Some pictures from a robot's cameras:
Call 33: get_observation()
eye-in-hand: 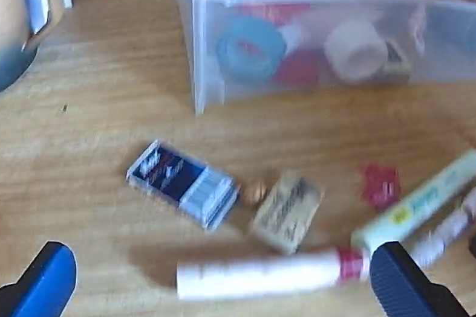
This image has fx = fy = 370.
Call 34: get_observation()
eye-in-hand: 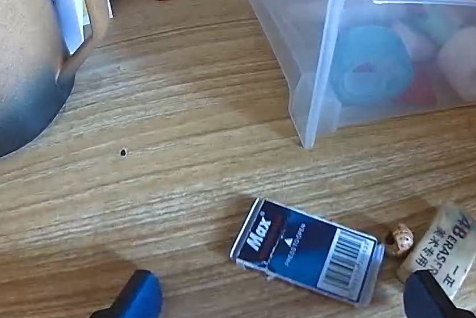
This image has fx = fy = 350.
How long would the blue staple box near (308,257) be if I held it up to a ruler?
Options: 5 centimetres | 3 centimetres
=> 5 centimetres
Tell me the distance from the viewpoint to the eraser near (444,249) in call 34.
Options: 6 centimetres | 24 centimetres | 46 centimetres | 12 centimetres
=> 12 centimetres
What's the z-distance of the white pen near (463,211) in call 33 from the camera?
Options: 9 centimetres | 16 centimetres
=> 16 centimetres
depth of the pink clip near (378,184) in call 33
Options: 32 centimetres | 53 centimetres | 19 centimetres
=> 19 centimetres
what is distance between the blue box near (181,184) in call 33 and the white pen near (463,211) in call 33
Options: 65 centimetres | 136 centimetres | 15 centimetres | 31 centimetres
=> 15 centimetres
